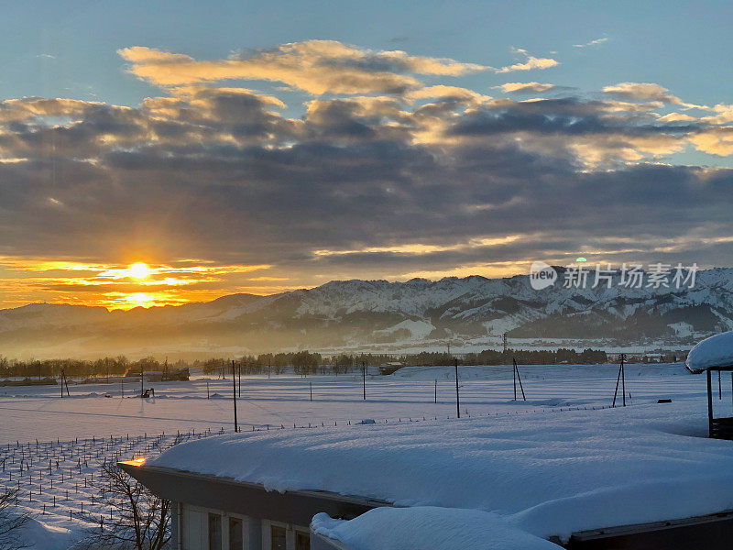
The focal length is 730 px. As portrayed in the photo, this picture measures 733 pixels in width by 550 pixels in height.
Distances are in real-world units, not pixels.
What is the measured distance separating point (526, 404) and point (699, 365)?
185ft

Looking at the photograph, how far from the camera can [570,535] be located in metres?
10.8

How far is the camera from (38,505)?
38.2 metres

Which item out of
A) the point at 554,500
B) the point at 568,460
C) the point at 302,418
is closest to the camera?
the point at 554,500

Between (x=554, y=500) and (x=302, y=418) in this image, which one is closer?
(x=554, y=500)

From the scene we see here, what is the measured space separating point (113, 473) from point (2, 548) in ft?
24.0

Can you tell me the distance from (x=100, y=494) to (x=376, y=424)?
24.7 meters

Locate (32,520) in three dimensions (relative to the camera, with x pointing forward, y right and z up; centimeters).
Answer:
(3278, -1494, -1096)

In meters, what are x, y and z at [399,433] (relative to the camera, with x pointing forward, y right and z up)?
(18.11, 0.80, -3.91)

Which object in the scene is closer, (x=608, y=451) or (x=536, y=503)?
(x=536, y=503)

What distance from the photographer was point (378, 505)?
1312 cm

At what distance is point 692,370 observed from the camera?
17812 mm

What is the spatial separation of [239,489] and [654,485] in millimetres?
9070

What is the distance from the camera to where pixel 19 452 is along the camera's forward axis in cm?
5541

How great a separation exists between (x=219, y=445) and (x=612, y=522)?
1049 centimetres

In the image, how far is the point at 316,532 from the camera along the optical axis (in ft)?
40.3

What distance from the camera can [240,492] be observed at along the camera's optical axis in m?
16.7

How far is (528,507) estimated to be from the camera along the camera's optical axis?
450 inches

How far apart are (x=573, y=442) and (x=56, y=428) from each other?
6830cm

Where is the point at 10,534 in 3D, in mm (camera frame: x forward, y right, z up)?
(30844, -14983, -10934)

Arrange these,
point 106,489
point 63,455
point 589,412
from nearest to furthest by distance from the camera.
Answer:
point 589,412
point 106,489
point 63,455

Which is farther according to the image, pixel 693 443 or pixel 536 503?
pixel 693 443

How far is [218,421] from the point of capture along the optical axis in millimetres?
71062
